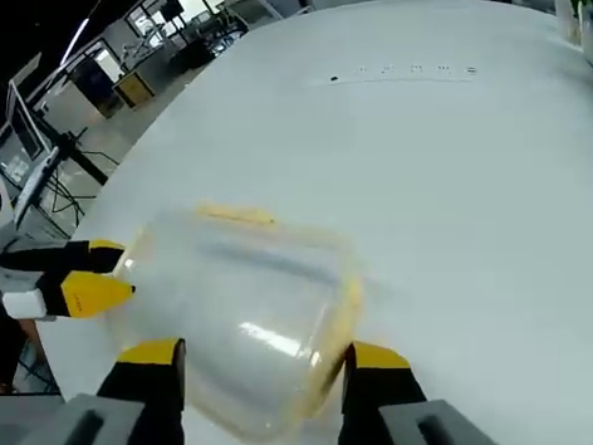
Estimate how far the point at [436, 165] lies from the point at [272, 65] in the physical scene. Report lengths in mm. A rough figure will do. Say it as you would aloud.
four hundred thirty-five millimetres
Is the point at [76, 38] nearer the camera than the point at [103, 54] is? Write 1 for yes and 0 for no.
1
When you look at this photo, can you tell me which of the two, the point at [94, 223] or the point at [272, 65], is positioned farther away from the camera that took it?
the point at [272, 65]
